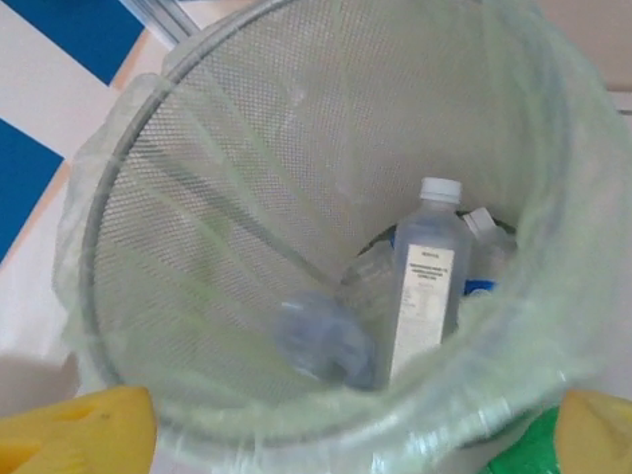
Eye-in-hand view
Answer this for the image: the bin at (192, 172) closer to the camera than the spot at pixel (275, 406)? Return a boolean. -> false
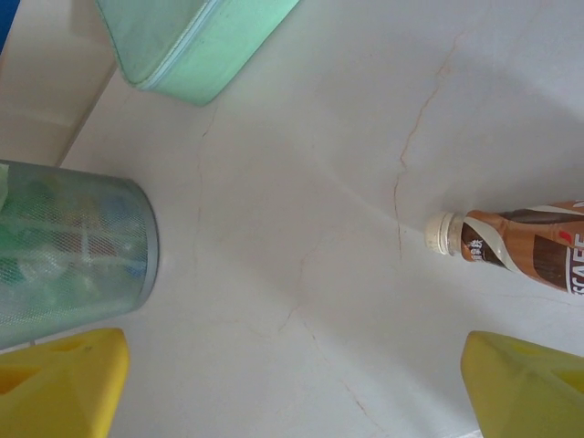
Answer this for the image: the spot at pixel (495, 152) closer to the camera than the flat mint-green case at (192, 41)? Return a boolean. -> true
